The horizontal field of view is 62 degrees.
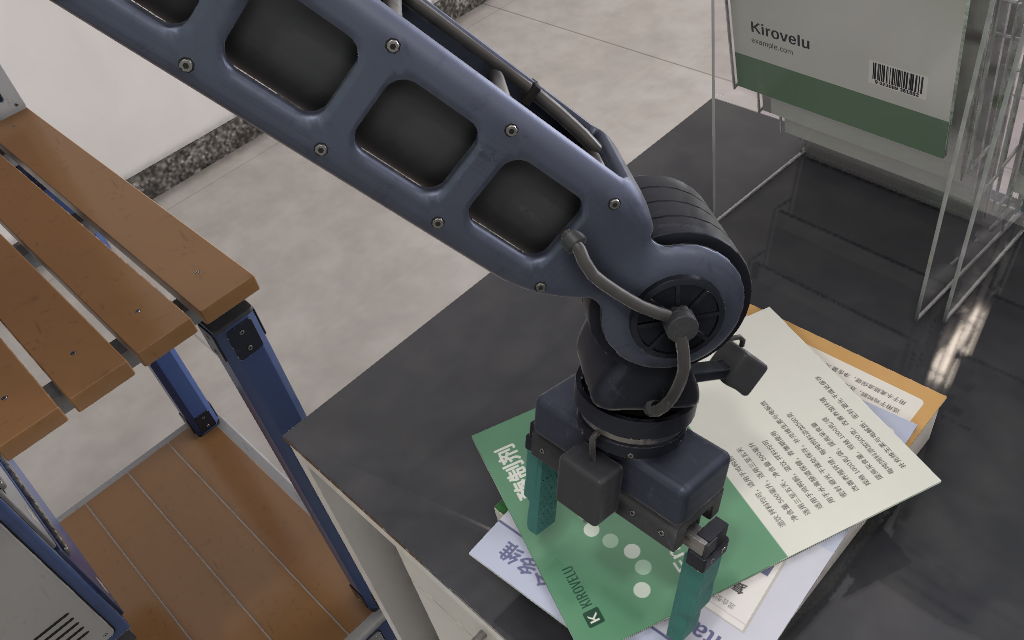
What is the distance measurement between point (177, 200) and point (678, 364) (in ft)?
7.833

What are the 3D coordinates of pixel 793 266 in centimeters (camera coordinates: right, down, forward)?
(28.9, -5.5, 88.3)

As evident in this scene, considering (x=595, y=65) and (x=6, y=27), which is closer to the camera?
(x=6, y=27)

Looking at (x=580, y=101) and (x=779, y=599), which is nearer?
(x=779, y=599)

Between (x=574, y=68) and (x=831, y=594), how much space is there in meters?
2.303

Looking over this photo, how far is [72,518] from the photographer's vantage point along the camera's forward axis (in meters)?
1.546

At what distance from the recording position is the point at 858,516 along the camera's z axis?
612 mm

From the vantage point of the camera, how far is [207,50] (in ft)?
1.055

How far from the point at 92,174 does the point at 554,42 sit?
80.71 inches

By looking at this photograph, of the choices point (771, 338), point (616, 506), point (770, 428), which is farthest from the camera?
point (771, 338)

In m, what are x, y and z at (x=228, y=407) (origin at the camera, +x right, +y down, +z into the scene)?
(-0.629, 0.194, 1.904)

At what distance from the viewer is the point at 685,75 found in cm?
258.7

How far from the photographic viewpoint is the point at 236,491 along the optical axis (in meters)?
1.534

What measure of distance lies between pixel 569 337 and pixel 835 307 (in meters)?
0.260

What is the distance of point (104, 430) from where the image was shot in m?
1.911

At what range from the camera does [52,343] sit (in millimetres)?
841

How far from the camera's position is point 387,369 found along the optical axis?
865 millimetres

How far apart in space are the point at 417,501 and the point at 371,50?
49.6cm

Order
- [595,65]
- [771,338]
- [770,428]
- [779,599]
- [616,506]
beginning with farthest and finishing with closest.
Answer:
[595,65] > [771,338] > [770,428] > [779,599] > [616,506]

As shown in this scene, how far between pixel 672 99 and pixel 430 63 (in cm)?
229.3

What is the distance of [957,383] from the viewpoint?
75.2 cm

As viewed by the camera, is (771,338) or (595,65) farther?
(595,65)

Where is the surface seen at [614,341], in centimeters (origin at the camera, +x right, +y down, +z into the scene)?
(5.0, 1.0, 41.9)
